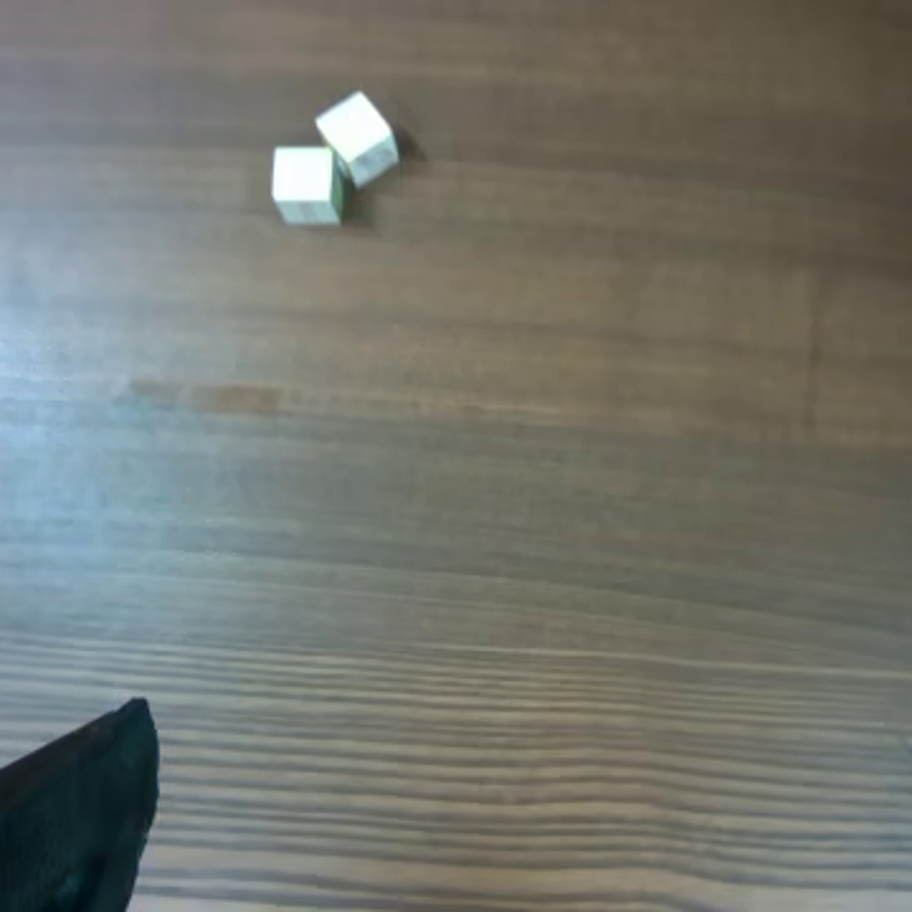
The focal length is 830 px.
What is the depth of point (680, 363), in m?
0.45
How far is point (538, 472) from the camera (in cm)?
43.9
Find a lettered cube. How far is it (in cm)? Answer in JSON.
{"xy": [310, 186], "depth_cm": 43.5}
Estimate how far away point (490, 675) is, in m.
0.42
